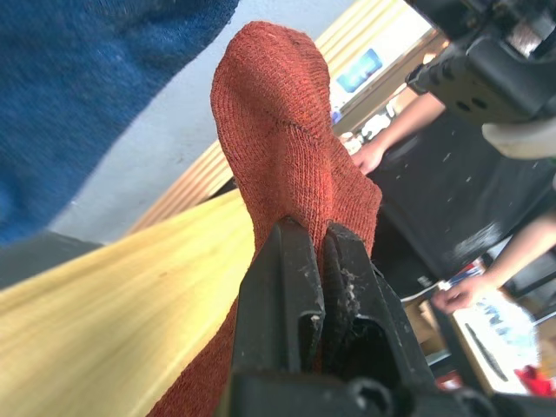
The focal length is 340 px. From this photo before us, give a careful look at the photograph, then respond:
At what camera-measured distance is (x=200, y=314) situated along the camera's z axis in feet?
0.875

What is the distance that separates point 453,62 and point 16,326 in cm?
21.9

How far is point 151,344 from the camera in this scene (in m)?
0.220

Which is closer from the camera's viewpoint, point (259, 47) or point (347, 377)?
point (347, 377)

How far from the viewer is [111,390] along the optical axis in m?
0.184

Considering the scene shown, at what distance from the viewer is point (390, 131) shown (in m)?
0.899

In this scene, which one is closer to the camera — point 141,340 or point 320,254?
point 320,254

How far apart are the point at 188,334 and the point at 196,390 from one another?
0.582 ft

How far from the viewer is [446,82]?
0.111 metres

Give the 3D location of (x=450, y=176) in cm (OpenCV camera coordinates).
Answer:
(44.4, -7.7, 87.7)

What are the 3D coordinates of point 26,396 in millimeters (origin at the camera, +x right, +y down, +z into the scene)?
(-116, 87, 155)

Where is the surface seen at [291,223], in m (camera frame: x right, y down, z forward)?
(0.003, 0.004, 0.084)

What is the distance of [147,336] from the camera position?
220 mm

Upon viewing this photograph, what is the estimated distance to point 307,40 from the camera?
0.415 ft

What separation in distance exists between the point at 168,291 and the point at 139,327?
0.040 metres

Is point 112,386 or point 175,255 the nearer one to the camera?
point 112,386

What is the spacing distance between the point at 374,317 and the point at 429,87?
9.2cm

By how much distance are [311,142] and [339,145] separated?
31mm

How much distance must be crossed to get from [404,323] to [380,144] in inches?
35.11

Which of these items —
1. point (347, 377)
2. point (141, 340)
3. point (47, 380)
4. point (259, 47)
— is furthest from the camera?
point (141, 340)

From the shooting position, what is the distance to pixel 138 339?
0.704 ft

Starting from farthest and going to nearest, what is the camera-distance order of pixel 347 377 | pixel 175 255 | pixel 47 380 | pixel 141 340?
pixel 175 255 > pixel 141 340 > pixel 47 380 > pixel 347 377

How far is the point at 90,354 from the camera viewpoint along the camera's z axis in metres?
0.186
